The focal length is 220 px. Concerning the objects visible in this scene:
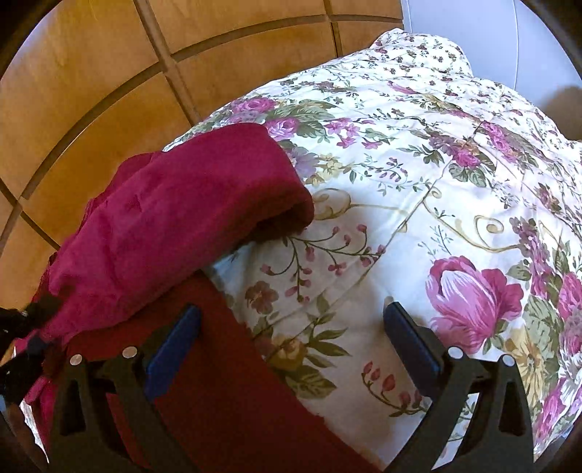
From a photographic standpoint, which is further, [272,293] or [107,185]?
[107,185]

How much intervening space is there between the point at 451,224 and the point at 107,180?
0.470 m

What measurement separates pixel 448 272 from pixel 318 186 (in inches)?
4.37

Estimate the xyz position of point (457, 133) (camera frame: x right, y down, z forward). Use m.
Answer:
(0.185, -0.124, 0.174)

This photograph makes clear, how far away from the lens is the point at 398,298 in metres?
0.103

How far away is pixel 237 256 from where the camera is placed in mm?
141

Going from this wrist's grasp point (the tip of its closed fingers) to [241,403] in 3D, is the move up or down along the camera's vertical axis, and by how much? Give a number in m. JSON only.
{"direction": "down", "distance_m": 0.039}

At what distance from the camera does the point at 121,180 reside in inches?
7.57

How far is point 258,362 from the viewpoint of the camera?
9.8cm

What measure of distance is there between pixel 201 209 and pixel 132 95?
12.68 inches

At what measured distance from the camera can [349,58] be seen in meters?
0.356

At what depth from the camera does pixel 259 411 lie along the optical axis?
0.271ft

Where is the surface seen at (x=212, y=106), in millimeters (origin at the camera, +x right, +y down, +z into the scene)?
(-142, -252, 335)

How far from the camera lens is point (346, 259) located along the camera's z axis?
124mm

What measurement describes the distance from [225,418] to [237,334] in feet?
0.152

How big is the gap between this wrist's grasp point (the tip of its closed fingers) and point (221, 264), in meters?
0.053

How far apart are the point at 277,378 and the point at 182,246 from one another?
0.083 m

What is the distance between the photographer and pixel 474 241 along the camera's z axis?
0.356 feet

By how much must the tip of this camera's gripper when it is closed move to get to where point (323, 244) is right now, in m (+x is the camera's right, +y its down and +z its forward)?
(0.018, -0.037, 0.004)

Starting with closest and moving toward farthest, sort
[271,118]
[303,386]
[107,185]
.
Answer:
1. [303,386]
2. [271,118]
3. [107,185]

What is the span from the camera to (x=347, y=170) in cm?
17.1

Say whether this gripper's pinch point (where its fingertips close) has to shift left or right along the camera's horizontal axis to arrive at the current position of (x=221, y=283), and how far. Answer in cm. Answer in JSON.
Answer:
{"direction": "left", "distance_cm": 4.4}

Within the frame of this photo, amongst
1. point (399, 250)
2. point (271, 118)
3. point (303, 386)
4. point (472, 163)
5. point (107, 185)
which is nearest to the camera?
point (303, 386)

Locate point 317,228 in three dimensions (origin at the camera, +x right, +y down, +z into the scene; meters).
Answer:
(0.017, -0.010, 0.142)

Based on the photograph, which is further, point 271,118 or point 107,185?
point 107,185

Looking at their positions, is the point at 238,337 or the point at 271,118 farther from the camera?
the point at 271,118

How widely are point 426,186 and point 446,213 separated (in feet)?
0.095
